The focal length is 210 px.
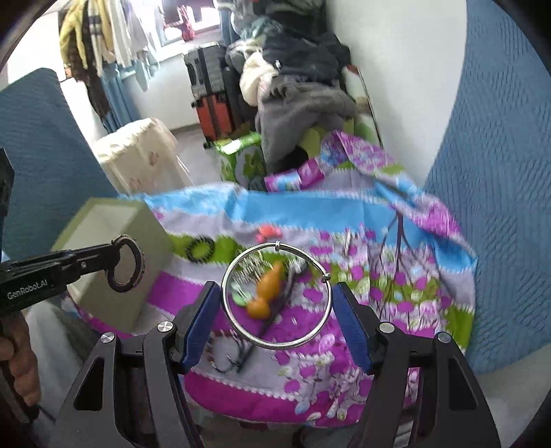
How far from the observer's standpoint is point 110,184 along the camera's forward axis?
43.7 cm

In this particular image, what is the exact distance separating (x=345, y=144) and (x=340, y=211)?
0.897ft

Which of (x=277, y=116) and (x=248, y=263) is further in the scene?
(x=277, y=116)

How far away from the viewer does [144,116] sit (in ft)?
6.064

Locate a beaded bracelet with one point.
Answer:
(227, 355)

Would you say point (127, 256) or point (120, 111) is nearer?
point (127, 256)

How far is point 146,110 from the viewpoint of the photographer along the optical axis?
180.0 cm

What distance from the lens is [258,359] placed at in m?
0.214

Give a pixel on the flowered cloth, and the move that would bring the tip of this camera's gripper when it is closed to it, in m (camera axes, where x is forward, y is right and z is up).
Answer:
(362,275), offset (0.136, 0.119, -0.025)

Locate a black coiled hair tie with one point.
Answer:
(200, 248)

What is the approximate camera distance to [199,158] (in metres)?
1.492

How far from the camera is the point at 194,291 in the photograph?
0.280m

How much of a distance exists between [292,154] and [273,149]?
2.51 inches

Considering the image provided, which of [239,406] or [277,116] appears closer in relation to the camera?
[239,406]

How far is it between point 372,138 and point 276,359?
0.726m

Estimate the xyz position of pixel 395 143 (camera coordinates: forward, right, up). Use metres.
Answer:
(0.552, 0.389, 0.276)

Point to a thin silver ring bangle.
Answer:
(277,339)

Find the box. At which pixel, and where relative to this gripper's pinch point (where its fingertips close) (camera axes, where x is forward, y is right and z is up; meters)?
[127,307], offset (0.108, -0.213, -0.075)

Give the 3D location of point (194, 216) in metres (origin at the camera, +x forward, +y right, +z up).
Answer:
(0.390, -0.155, 0.027)

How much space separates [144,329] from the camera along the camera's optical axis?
0.239 m

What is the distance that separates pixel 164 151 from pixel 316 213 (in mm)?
687

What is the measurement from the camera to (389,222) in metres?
0.315

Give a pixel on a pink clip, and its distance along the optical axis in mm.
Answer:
(267,232), 334 mm
